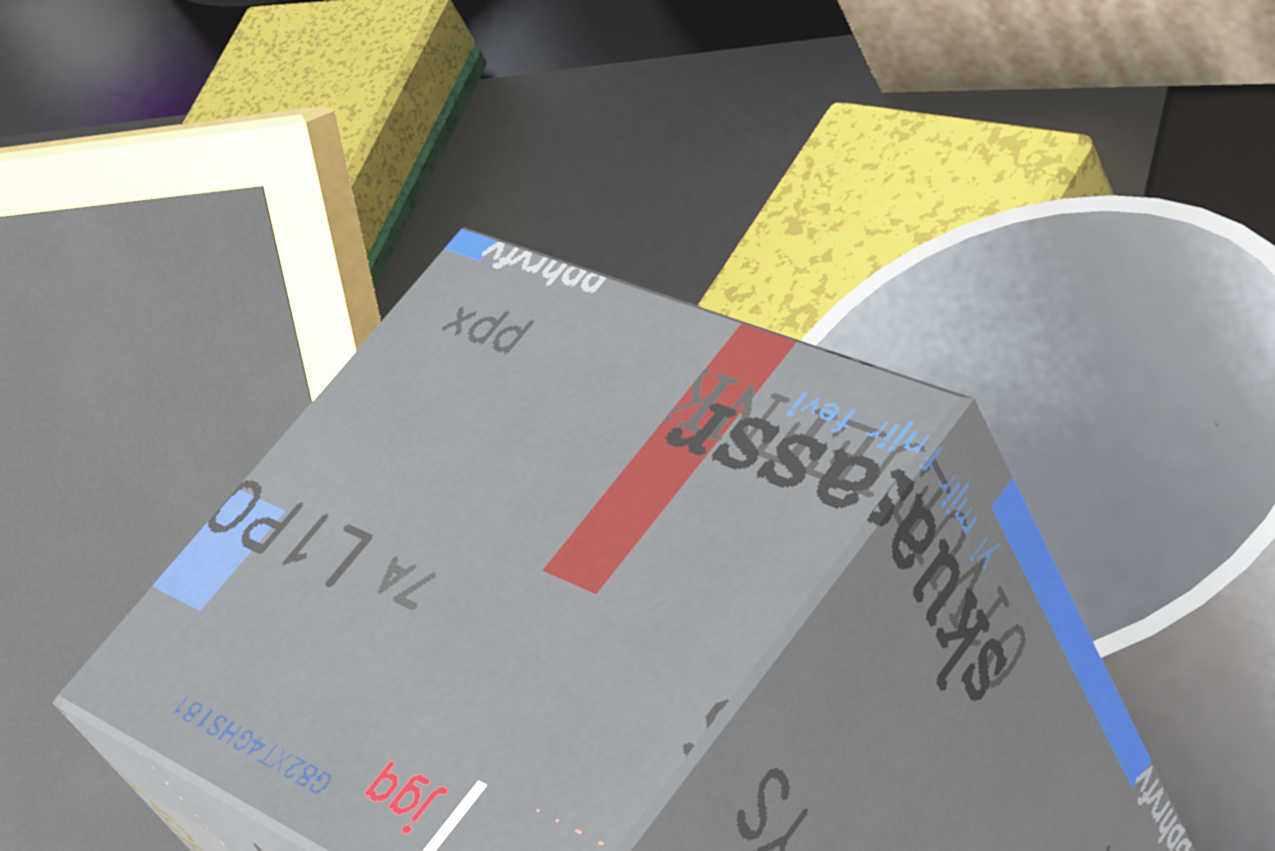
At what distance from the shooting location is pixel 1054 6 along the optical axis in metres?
0.591

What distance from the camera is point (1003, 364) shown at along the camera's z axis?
0.448m

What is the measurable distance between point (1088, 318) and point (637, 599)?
18.9 cm

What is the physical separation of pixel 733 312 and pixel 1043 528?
99mm

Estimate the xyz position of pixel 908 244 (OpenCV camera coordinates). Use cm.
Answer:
(5.1, -3.4, 53.9)

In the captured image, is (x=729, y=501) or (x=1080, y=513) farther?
(x=1080, y=513)

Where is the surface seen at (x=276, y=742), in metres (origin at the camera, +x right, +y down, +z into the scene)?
(-0.035, 0.031, 0.276)

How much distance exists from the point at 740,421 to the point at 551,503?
2.0 centimetres

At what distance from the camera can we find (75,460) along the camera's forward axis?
43.1 cm

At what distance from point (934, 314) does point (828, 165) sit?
0.417ft

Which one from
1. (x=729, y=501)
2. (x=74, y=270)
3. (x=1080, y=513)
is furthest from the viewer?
(x=1080, y=513)

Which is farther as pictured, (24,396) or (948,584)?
(24,396)

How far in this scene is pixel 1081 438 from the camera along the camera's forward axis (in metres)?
0.458

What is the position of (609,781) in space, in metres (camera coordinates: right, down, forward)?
(-0.003, 0.032, 0.257)

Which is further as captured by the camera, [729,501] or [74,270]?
[74,270]

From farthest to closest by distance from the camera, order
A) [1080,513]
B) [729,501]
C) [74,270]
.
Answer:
1. [1080,513]
2. [74,270]
3. [729,501]

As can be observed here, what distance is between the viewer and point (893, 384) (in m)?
0.274

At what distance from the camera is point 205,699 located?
284 mm

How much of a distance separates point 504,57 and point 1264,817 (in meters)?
0.342

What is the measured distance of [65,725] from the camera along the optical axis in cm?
44.8

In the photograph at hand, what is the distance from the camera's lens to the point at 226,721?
0.922 feet

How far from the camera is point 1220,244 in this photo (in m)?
0.414

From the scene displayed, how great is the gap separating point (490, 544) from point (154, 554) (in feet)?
0.522
